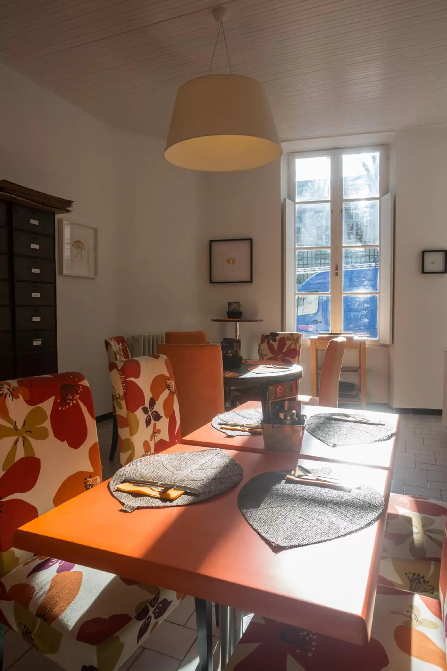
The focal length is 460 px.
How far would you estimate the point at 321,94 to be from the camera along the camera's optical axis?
13.6 ft

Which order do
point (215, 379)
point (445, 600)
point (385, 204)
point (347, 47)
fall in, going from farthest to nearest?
point (385, 204) > point (347, 47) > point (215, 379) > point (445, 600)

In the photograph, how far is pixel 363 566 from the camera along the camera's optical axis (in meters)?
0.77

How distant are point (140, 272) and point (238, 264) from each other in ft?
3.90

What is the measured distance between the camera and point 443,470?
328cm

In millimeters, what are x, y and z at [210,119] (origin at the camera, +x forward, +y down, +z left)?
(1845, -868, 53)

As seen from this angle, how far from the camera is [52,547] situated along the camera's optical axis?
90 centimetres

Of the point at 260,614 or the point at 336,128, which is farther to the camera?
the point at 336,128

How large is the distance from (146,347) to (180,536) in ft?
13.6

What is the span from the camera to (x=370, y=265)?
5.52 meters

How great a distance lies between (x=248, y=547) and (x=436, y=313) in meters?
4.76

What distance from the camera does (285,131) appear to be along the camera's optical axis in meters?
5.10

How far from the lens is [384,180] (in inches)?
214

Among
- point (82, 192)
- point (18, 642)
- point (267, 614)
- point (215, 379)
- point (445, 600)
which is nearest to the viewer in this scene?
point (267, 614)

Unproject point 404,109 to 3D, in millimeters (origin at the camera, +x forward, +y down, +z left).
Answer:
(4465, -2197, -1762)

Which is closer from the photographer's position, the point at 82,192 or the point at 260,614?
the point at 260,614

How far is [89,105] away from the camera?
4285 mm

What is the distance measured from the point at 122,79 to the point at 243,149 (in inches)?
86.4

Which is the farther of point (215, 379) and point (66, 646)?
point (215, 379)

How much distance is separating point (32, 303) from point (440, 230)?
4.14m

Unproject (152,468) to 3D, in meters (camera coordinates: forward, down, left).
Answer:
(1.25, 0.36, 0.19)

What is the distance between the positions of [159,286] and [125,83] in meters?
2.14

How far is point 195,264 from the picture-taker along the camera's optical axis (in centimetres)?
562
